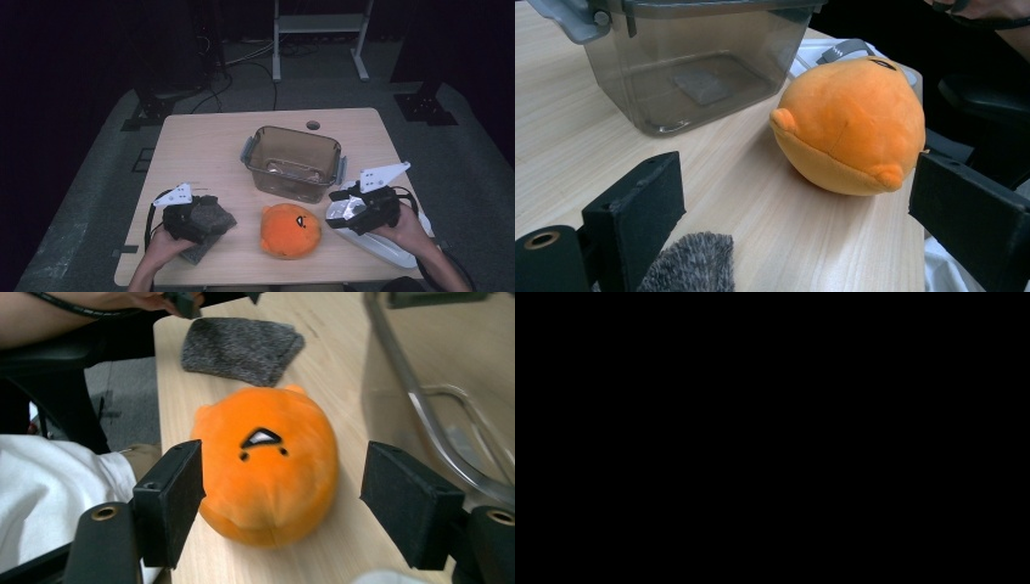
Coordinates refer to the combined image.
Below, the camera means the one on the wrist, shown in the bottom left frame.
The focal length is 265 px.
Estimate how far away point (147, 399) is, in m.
1.393
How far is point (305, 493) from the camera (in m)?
0.172
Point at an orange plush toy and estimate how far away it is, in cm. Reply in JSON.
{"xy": [267, 461], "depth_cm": 16.9}
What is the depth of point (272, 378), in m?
0.357
